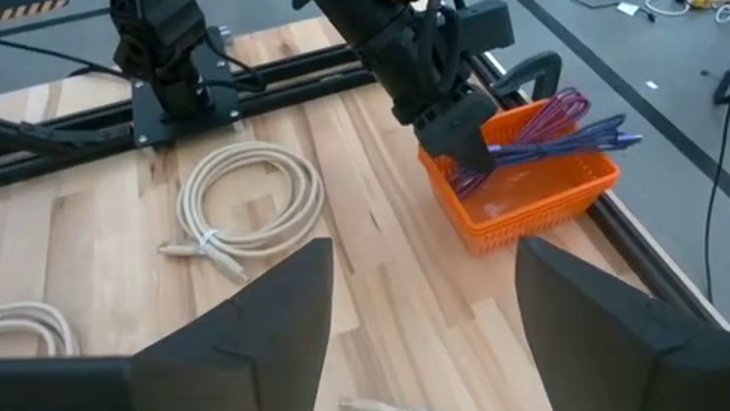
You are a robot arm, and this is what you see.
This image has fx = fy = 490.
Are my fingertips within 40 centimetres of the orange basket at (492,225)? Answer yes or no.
Yes
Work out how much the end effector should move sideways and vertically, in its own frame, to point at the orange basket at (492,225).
Right 8.1 centimetres / down 12.9 centimetres
